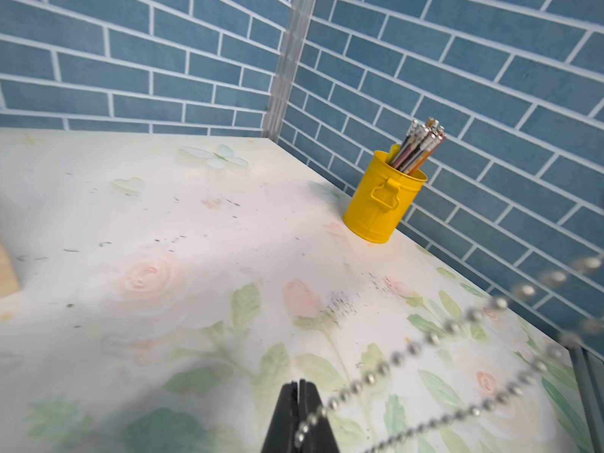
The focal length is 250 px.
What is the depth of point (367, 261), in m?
0.375
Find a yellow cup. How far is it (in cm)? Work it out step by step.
Position in the image: (387, 189)
Endpoints: (363, 238), (398, 171)
Span in pixels = sqrt((398 - 363)^2 + (238 - 171)^2) = 76 px
Real span: about 11.1 cm
Depth = focal length * real span / span in pixels = 250 * 11.1 / 76 = 36.5 cm
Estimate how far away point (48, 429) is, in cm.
13.9
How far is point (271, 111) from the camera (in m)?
0.645
